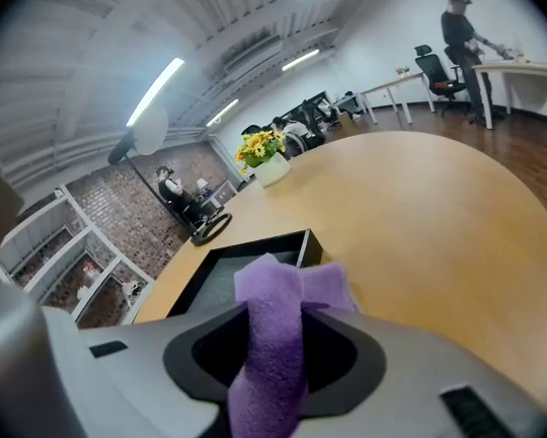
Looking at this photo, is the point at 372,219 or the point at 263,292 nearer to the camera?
the point at 263,292

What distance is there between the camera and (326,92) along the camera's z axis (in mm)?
3715

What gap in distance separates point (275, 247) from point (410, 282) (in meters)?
0.158

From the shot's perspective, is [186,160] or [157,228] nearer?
[157,228]

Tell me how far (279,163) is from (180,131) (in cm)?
461.3

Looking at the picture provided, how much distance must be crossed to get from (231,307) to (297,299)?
0.143 feet

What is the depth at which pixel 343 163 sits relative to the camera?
0.309 metres

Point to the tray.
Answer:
(216, 271)

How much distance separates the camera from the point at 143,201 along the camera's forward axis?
2222 millimetres

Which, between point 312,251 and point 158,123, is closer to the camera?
point 312,251

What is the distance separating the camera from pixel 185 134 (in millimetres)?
3970

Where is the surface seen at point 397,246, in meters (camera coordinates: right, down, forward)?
(0.113, 0.024, 0.114)

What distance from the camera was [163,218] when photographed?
8.053ft

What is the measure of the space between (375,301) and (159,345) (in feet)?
0.446

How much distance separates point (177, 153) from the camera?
11.882ft

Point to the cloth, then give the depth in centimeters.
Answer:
(272, 361), 7.5 centimeters

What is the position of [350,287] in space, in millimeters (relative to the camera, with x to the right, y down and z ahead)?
(68, 59, 117)

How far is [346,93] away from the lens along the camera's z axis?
3578mm

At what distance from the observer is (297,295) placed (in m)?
0.095
